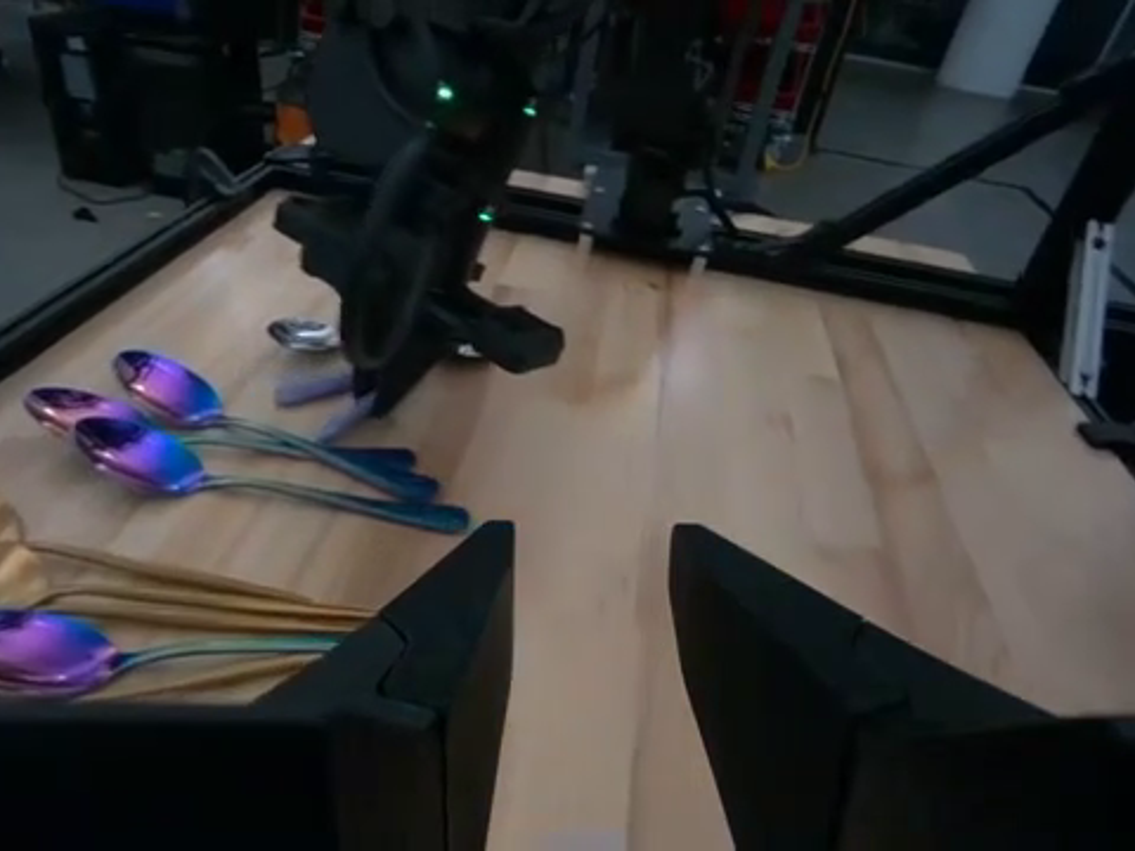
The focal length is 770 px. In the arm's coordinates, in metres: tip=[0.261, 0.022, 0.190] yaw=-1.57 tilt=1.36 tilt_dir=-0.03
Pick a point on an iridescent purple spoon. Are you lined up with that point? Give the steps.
Iridescent purple spoon: at (138, 452)
Where the gripper would land if it went straight down: below the picture
Offset right in the picture ≈ -0.189 m
Offset up in the picture ≈ 0.234 m
Picture right, in the arm's axes = (cos(yaw), sin(yaw)) = (cos(-1.57), sin(-1.57)) = (0.001, -1.000)
Picture up, in the arm's axes = (-sin(yaw), cos(yaw)) = (1.000, 0.001)
Move = offset right * picture right + offset up * picture up = -0.189 * (0.001, -1.000) + 0.234 * (1.000, 0.001) = (0.234, 0.189) m
New position = tip + move = (0.261, 0.022) + (0.234, 0.189) = (0.495, 0.211) m
Length of the move = sqrt(0.234^2 + 0.189^2) = 0.301 m
Lined up (within 0.02 m)? 0.301 >= 0.02, so no
